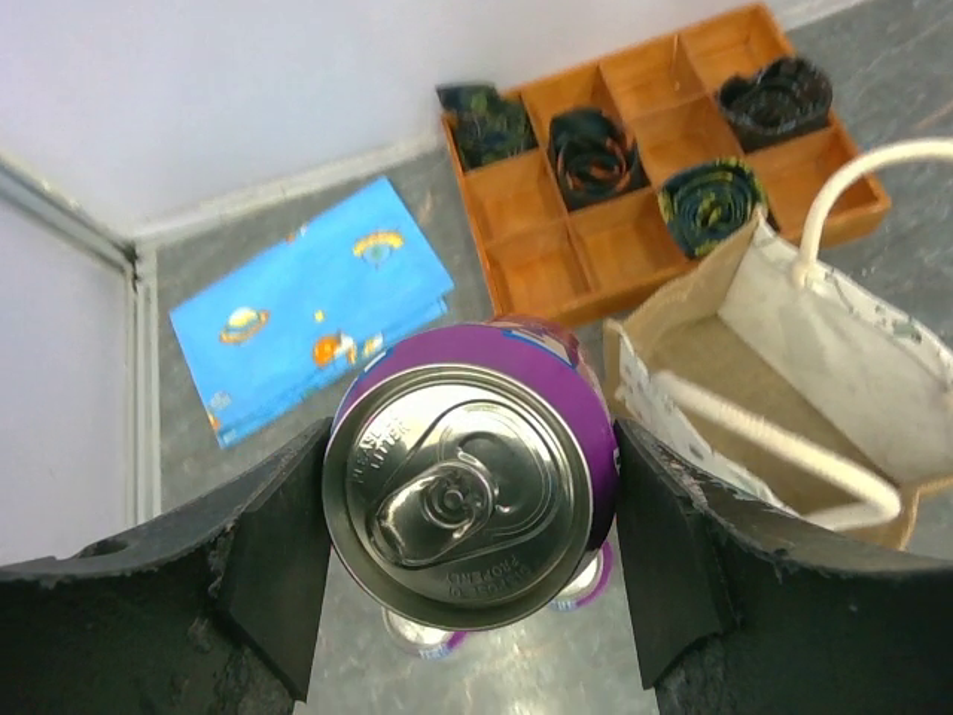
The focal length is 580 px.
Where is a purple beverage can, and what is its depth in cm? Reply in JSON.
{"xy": [471, 461], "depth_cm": 11.2}
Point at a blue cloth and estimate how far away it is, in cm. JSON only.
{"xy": [355, 282], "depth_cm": 61.0}
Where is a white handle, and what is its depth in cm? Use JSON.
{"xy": [915, 149], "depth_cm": 30.1}
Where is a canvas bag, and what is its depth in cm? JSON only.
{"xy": [785, 380], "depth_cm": 48.5}
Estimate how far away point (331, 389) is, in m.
0.581
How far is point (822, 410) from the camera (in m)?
0.468
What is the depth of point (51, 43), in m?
0.489
